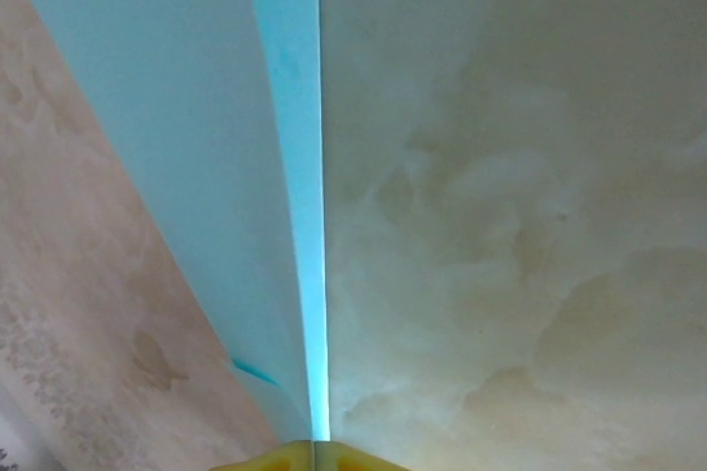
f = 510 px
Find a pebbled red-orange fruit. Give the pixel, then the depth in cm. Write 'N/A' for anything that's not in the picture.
N/A

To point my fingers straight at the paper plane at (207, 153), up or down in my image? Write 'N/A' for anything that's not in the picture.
Up.

